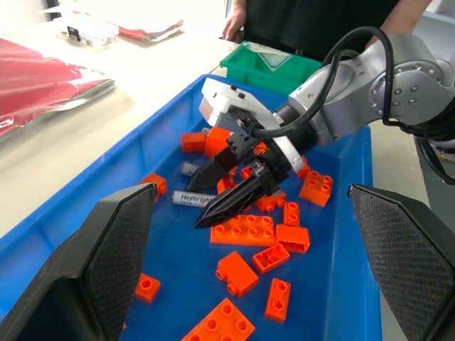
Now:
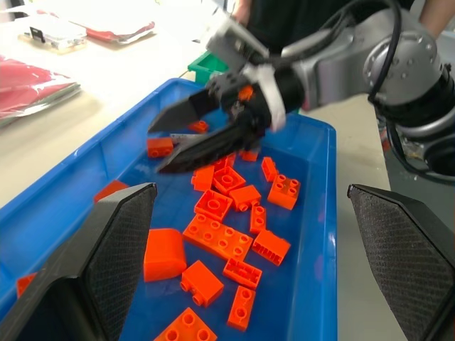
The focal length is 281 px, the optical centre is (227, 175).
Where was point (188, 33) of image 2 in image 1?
[215, 30]
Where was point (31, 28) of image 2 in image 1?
[68, 27]
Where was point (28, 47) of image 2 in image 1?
[66, 46]
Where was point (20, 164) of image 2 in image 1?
[63, 156]
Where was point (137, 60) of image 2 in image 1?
[167, 57]
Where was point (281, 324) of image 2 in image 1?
[317, 318]
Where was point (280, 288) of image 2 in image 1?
[315, 282]
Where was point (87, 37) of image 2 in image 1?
[119, 35]
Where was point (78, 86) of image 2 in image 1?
[113, 82]
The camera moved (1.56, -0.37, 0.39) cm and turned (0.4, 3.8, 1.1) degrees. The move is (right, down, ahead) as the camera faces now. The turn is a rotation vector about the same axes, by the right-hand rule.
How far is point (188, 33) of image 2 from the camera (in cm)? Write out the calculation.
In image 1: (215, 30)
Lens distortion: small
Without the rotation = (215, 30) rotated by (-0.4, -3.8, -1.1) degrees = (194, 32)
Disparity in x = 194 - 188 = 6 px, too small to triangulate
Estimated depth ≈ 73.3 cm
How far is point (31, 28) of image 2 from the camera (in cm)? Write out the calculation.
In image 1: (68, 27)
Lens distortion: too large to triangulate
Estimated depth ≈ 51.6 cm
